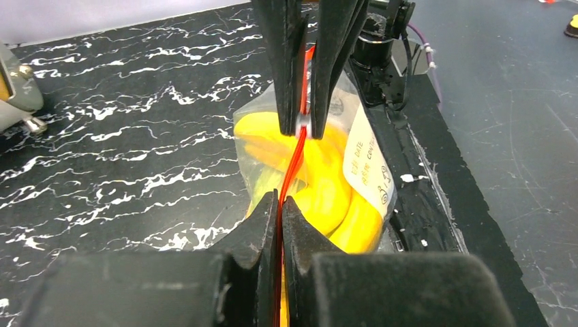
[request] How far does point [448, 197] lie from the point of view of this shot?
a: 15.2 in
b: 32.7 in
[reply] a
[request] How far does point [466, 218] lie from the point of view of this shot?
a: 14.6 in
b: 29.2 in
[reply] a
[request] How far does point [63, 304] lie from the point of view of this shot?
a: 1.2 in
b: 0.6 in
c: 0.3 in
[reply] a
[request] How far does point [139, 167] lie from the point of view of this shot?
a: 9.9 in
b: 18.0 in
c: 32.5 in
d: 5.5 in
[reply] b
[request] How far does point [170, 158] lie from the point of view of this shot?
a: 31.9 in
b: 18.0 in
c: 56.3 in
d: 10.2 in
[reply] b
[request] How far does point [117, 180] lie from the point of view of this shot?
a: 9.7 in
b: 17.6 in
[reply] b
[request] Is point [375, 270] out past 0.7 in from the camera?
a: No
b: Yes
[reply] b
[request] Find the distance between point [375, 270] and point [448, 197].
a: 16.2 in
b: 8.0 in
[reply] a
